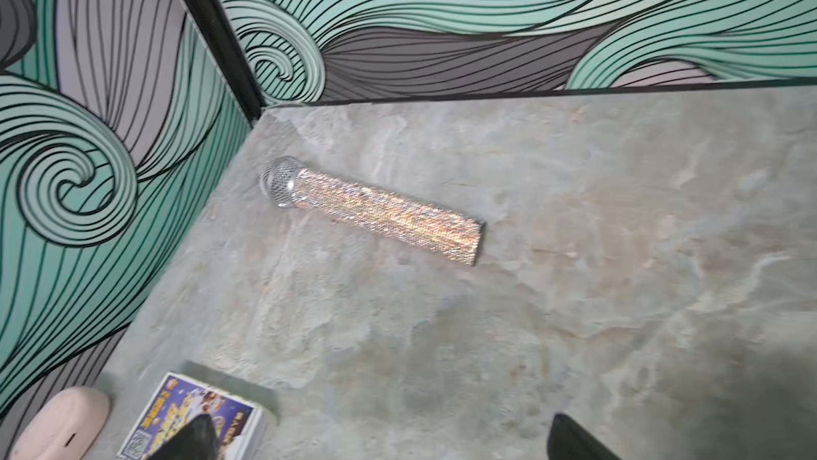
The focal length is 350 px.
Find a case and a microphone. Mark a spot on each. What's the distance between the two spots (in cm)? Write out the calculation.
Case: at (57, 433), depth ~ 24.6 cm
Microphone: at (376, 208), depth ~ 30.6 cm
Gap across the image ~ 27.5 cm
Depth gap = 30.6 - 24.6 = 6.0 cm
Straight-line distance = sqrt(gap across the image**2 + depth gap**2) = sqrt(27.5**2 + 6.0**2) = 28.1 cm
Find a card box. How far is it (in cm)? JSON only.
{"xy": [173, 408], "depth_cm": 24.9}
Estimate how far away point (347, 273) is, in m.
0.31
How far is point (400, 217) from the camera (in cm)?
29.6
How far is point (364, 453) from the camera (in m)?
0.23
